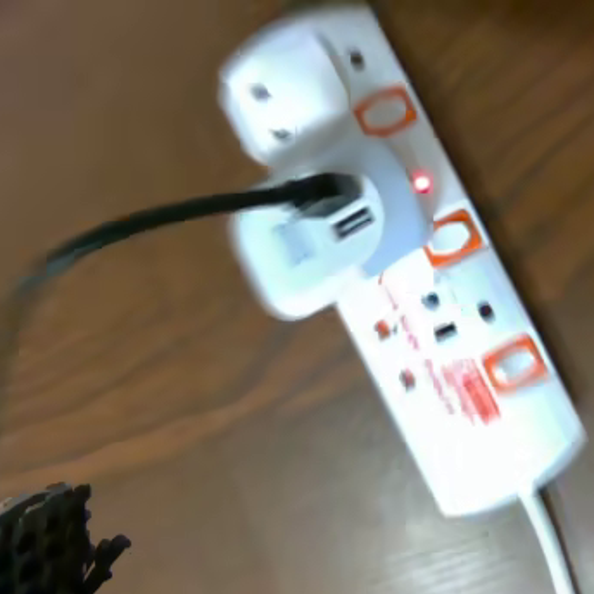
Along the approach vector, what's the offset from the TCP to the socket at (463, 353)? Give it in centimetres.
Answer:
about 11.9 cm
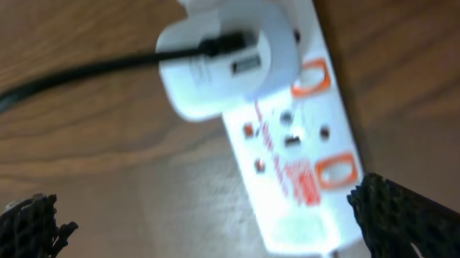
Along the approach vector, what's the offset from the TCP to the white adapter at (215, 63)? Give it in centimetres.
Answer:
about 6.3 cm
